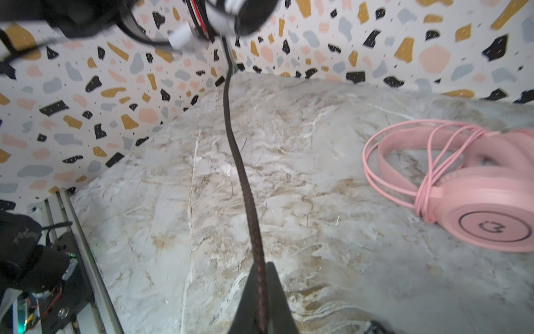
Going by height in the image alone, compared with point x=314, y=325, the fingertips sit higher.
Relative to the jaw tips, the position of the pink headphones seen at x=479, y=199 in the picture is higher.
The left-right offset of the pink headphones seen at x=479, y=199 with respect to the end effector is 23.3 centimeters to the right.
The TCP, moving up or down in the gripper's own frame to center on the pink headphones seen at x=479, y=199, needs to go 3.3 centimeters down.
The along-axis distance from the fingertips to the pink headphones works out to 9.8 centimeters.
